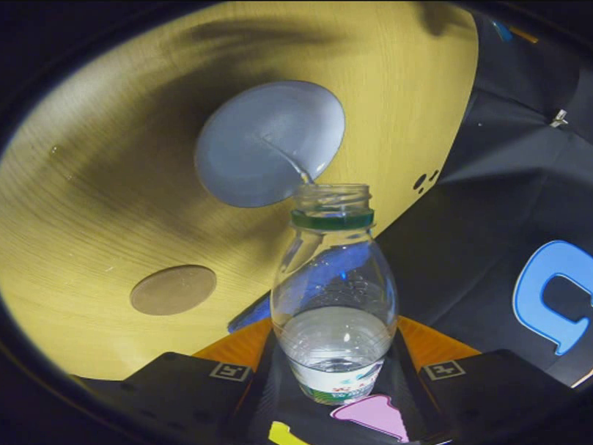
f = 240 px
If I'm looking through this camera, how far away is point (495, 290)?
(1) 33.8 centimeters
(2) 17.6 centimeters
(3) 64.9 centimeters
(1) 33.8 centimeters

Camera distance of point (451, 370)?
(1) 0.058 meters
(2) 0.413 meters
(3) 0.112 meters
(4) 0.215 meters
(1) 0.058 meters

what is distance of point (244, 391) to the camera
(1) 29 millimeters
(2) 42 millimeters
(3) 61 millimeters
(3) 61 millimeters

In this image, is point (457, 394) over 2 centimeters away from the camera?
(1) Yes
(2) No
(1) Yes

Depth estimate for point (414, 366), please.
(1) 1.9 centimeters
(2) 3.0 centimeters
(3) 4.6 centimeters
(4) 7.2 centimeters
(4) 7.2 centimeters

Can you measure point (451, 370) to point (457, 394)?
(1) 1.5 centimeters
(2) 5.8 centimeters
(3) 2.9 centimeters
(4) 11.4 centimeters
(1) 1.5 centimeters

